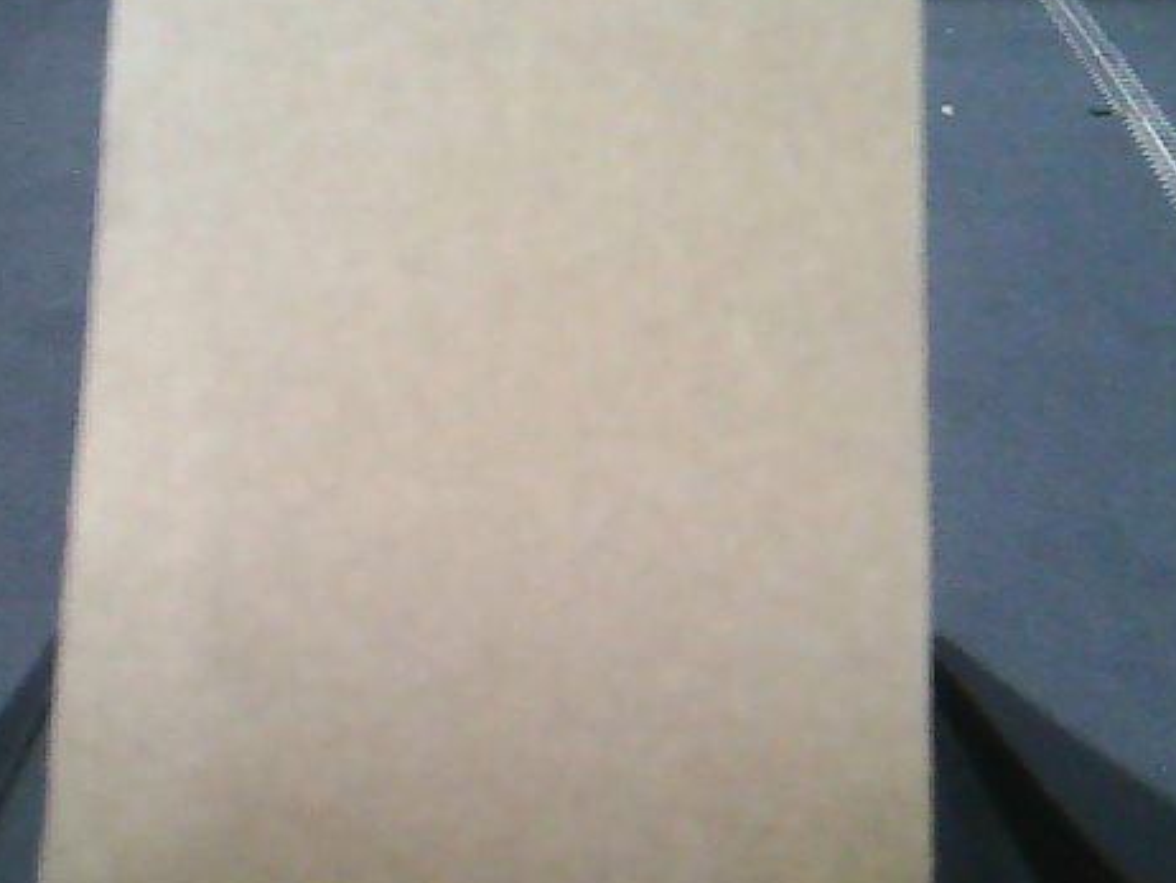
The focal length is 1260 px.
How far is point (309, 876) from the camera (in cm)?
7.9
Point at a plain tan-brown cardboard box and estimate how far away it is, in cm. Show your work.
Position in the image: (492, 673)
Opposite edges: (85, 412), (920, 412)
Span in the image = 920 - 85 = 835 px
Real span ~ 5.5 cm
Distance from the camera = focal length * real span / span in the image = 1260 * 5.5 / 835 = 8.3 cm
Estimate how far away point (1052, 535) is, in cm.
51.0
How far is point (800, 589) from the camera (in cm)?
8.1
